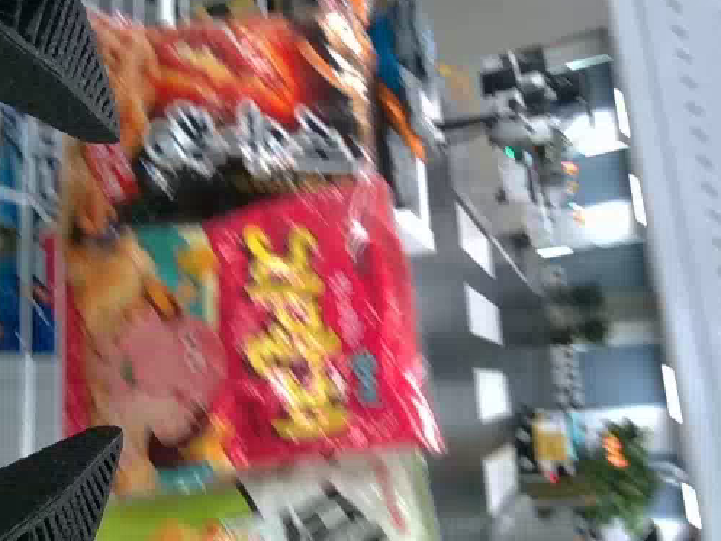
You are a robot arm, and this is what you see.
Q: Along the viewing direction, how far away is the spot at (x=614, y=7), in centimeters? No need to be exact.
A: 35
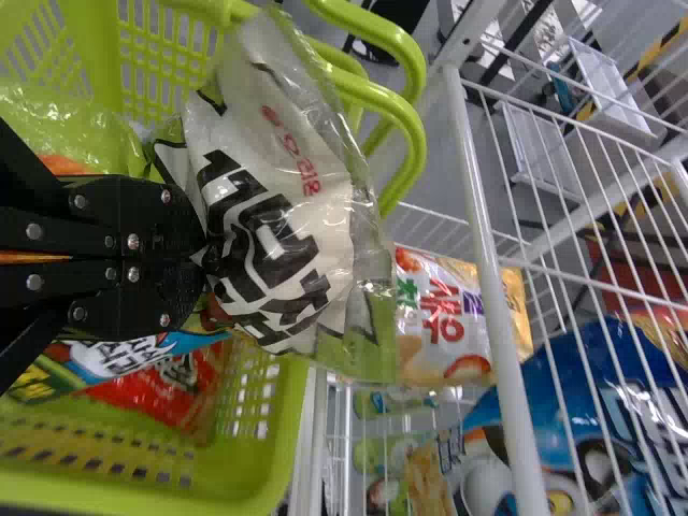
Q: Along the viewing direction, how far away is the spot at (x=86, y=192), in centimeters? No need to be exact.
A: 11
